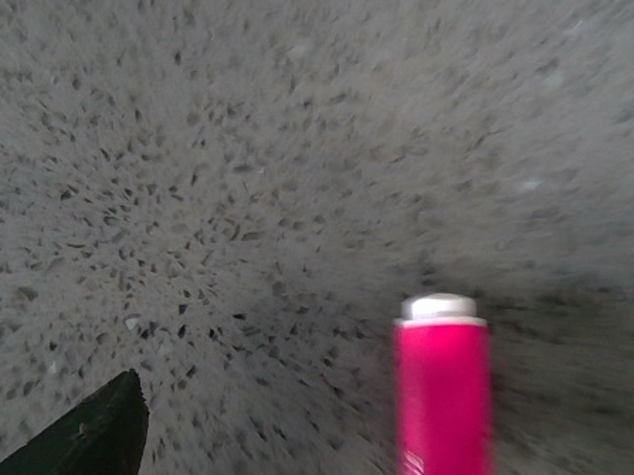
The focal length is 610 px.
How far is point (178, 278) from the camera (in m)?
0.140
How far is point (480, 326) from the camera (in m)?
0.116
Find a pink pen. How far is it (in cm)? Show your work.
Position in the image: (444, 399)
Opposite edges: (399, 442), (488, 439)
Apparent size = sqrt((488 - 399)^2 + (442 - 439)^2) = 89 px
True size: about 1.6 cm
Depth = focal length * true size / apparent size = 610 * 1.6 / 89 = 11.0 cm
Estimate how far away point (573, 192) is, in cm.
13.8
